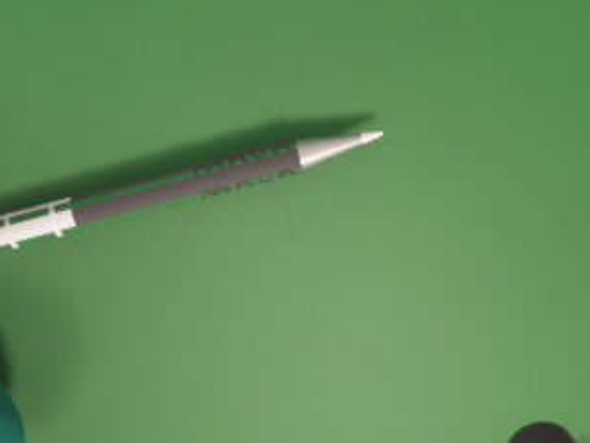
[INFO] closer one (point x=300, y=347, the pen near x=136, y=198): pen near x=136, y=198
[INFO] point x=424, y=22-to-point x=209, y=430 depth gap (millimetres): 34
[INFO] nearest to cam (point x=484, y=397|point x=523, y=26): point x=523, y=26
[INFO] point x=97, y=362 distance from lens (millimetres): 212
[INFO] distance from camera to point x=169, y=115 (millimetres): 190
